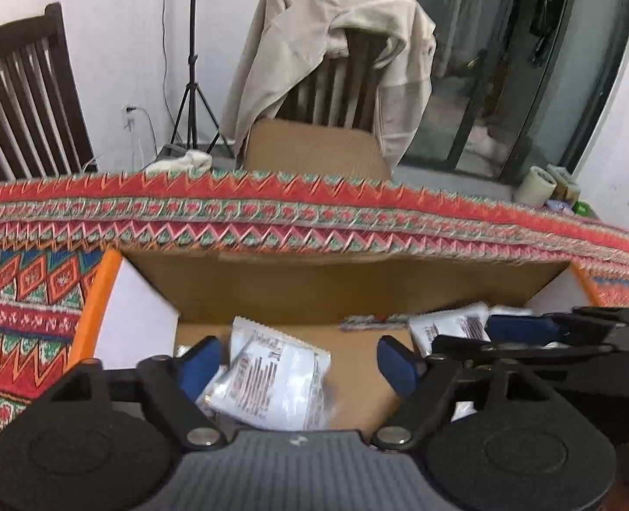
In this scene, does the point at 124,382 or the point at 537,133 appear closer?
the point at 124,382

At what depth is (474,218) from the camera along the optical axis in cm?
33.0

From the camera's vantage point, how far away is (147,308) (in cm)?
15.9

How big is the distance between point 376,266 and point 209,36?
1386 millimetres

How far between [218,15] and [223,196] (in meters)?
1.24

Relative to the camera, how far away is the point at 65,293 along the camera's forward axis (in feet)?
0.62

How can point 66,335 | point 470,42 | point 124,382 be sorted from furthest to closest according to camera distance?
point 470,42 → point 66,335 → point 124,382

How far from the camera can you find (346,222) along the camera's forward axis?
28.8cm

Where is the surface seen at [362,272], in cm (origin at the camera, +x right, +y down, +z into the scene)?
(2.7, 0.9, 17.9)

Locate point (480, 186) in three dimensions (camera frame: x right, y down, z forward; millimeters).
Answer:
(1068, -444, 1868)

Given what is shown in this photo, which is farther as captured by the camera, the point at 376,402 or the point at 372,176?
the point at 372,176

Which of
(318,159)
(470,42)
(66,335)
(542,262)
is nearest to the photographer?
(66,335)

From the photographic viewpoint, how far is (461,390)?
8.4cm

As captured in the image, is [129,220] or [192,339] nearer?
[192,339]

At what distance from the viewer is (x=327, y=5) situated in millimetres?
664

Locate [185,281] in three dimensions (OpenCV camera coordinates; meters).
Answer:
(-0.071, 0.014, 0.168)

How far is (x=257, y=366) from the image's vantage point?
0.15 metres

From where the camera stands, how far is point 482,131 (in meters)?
2.15

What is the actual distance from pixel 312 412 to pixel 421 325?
0.10 metres

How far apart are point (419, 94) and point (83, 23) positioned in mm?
984

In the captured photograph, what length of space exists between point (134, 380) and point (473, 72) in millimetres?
2093

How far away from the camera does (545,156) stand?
6.171 ft

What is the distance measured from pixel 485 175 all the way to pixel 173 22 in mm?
2050
